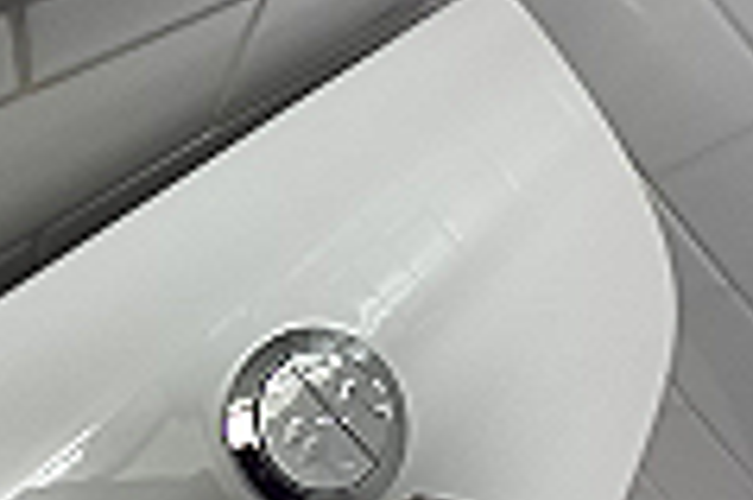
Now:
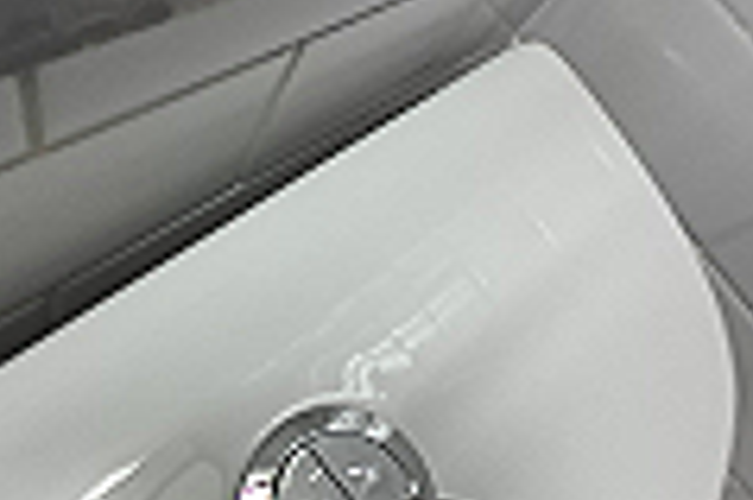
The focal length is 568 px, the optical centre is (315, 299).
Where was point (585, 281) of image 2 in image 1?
[543, 216]
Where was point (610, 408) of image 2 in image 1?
[566, 331]
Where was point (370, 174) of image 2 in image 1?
[339, 116]
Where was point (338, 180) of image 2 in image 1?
[306, 123]
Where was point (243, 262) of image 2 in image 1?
[222, 202]
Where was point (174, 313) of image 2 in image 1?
[158, 251]
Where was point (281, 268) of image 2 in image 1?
[258, 208]
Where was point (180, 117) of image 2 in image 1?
[157, 57]
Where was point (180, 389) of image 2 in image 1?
[169, 321]
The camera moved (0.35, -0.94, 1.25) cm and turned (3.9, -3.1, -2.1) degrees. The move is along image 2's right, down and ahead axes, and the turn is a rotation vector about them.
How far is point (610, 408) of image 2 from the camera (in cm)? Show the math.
In image 1: (566, 331)
Lens distortion: small
Corrected for the turn = (566, 331) rotated by (-3.9, 3.1, 2.1) degrees = (603, 381)
Shift in y = 381 - 408 = -27 px
Pixels from centre = 381 - 299 = 82 px
Depth = (focal length * move down - pixels from centre * move ahead) / shift = (568 * (-0.94) - 82 * 1.25) / (-27) = (-533.92 - 102.5) / (-27) = -636.42 / (-27) = 23.6 cm
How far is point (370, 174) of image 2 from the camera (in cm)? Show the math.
In image 1: (339, 116)
Lens distortion: small
Corrected for the turn = (339, 116) rotated by (-3.9, 3.1, 2.1) degrees = (375, 159)
Shift in y = 159 - 174 = -15 px
Pixels from centre = 159 - 299 = -140 px
Depth = (focal length * move down - pixels from centre * move ahead) / shift = (568 * (-0.94) - (-140) * 1.25) / (-15) = (-533.92 - (-175)) / (-15) = -358.92 / (-15) = 23.9 cm
